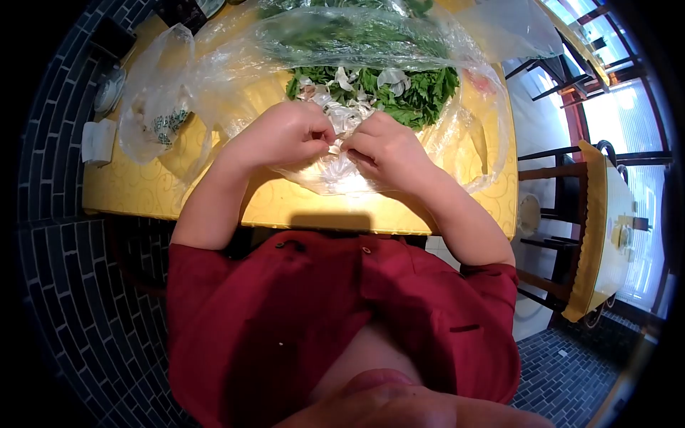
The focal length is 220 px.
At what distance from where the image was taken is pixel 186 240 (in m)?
0.244

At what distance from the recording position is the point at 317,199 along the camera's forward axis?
32.9 centimetres

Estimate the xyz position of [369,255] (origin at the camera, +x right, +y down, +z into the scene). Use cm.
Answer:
(3.0, 4.6, 26.4)

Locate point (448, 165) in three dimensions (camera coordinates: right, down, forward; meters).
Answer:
(0.172, -0.087, 0.327)

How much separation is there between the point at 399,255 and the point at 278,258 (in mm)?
152

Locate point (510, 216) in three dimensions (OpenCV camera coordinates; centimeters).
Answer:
(32.2, -0.4, 33.7)

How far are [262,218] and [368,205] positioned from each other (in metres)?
0.165

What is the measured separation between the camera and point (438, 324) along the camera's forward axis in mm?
174

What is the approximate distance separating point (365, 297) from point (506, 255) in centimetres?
24.3

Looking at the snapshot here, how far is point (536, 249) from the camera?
1134 mm

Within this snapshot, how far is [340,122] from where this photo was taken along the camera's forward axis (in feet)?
0.934

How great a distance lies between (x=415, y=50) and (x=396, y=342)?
0.329 meters

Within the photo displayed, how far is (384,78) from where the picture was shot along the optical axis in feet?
0.838

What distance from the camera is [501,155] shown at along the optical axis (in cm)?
27.5

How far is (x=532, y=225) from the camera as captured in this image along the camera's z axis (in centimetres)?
88.2

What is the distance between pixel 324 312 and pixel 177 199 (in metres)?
0.337

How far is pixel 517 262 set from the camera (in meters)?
1.125

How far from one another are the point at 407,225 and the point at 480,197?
15.7 centimetres
